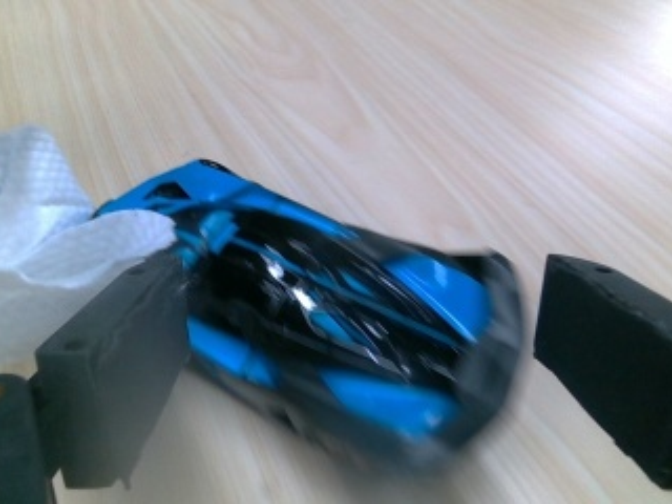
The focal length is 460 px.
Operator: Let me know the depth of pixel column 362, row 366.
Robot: It's about 4.8 in away.
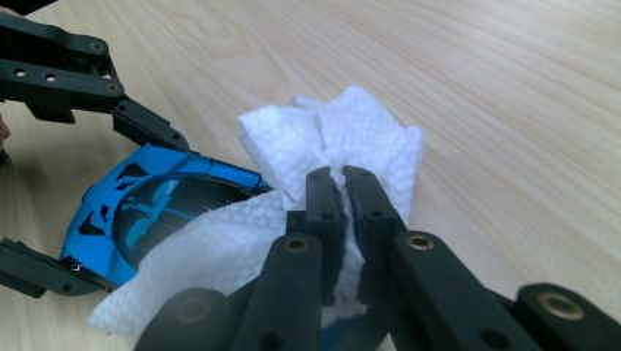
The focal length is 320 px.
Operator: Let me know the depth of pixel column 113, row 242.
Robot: It's about 5.1 in away.
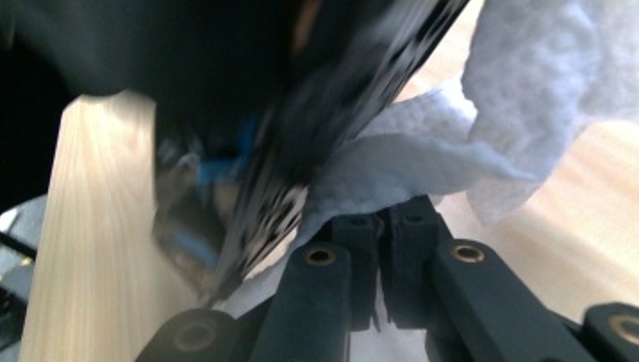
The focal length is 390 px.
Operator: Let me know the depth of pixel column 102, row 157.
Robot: It's about 12.6 in away.
